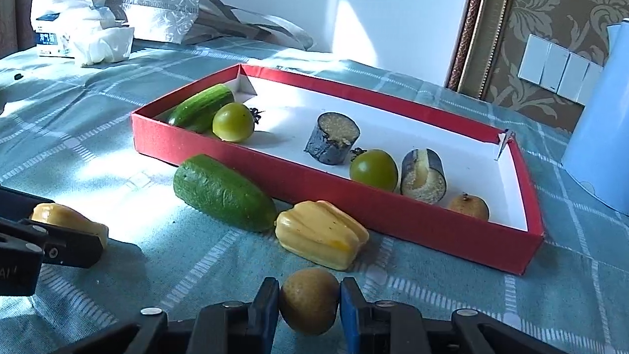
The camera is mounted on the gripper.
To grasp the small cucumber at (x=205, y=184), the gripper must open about 0.031 m.
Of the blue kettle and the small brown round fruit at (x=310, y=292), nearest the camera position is the small brown round fruit.
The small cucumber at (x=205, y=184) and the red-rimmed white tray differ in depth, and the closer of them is the small cucumber.
